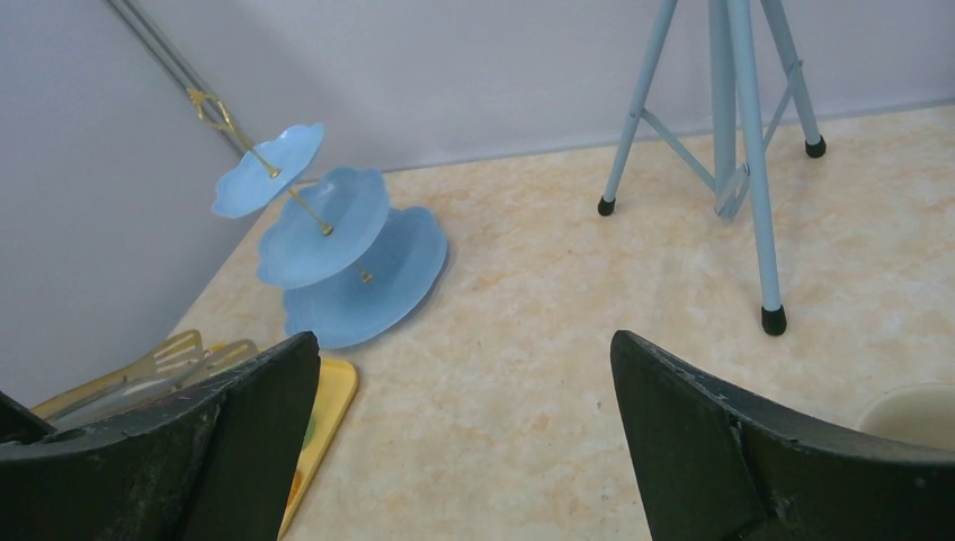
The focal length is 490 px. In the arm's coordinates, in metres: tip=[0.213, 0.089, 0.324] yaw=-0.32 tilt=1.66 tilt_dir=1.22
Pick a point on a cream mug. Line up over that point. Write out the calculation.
Cream mug: at (918, 411)
Spot straight below the gripper: below the picture
Error right in the picture ≈ 0.183 m
Error up in the picture ≈ 0.041 m
Picture right, in the arm's axes = (cos(yaw), sin(yaw)) = (cos(-0.32), sin(-0.32)) = (0.949, -0.315)
Picture up, in the arm's axes = (-sin(yaw), cos(yaw)) = (0.315, 0.949)
Move = error right * picture right + error up * picture up = 0.183 * (0.949, -0.315) + 0.041 * (0.315, 0.949) = (0.187, -0.019) m
Target = tip + move = (0.213, 0.089) + (0.187, -0.019) = (0.400, 0.070) m
Length of the move = sqrt(0.187^2 + (-0.019)^2) = 0.188 m
Lined up before moving (within 0.02 m)? 0.188 >= 0.02, so no
